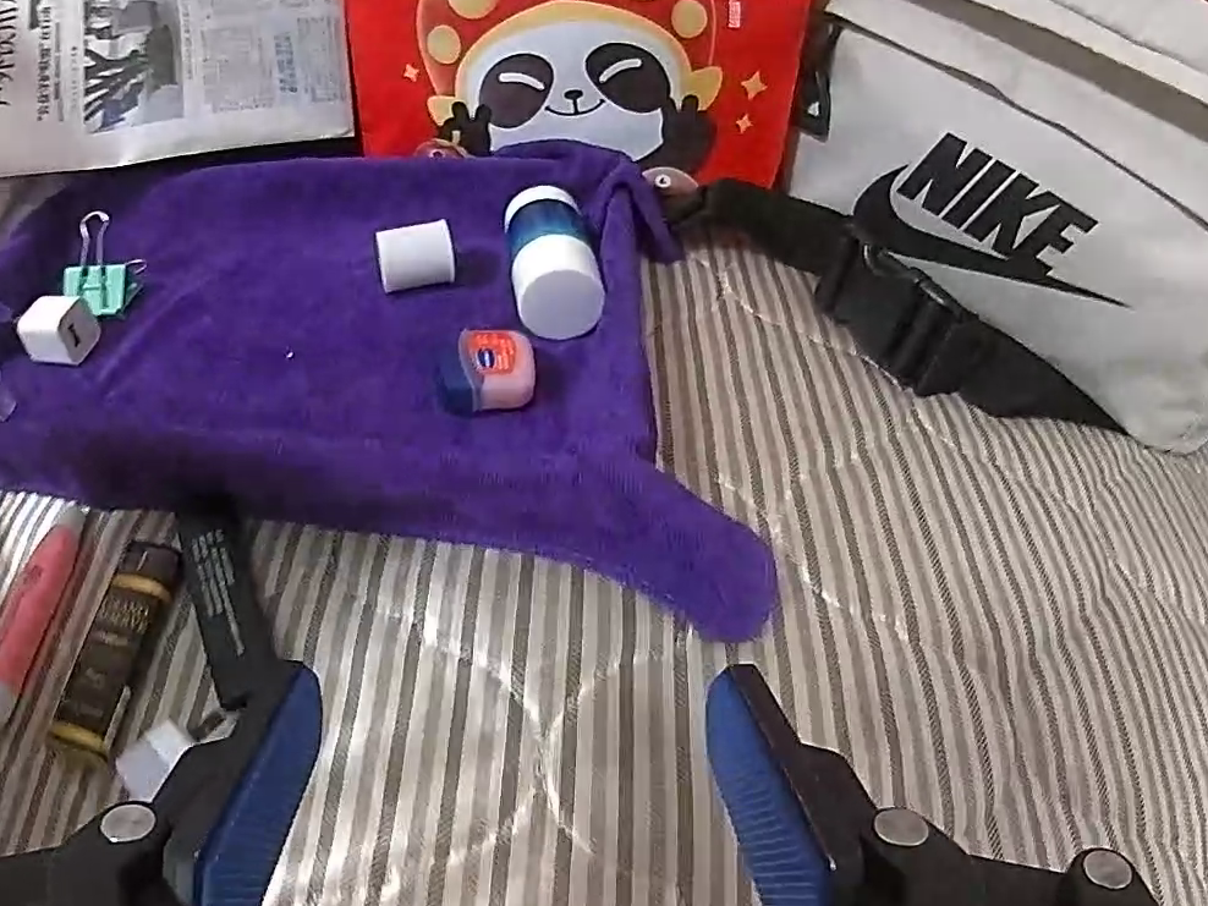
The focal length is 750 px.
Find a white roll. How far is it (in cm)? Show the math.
Location: (415, 253)
Edge pixels: (376, 263), (454, 250)
Apparent span = √((454 − 376)² + (263 − 250)²) = 79 px
Real span ≈ 3.4 cm
Depth = focal length × real span ÷ apparent span = 750 × 3.4 ÷ 79 = 32.3 cm
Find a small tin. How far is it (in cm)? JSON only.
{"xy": [488, 367], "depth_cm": 26.8}
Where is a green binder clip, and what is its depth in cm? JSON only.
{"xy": [105, 278], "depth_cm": 32.8}
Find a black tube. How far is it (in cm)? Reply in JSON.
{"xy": [223, 603], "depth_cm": 21.9}
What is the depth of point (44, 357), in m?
0.31
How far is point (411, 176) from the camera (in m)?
0.36
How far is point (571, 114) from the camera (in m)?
0.34
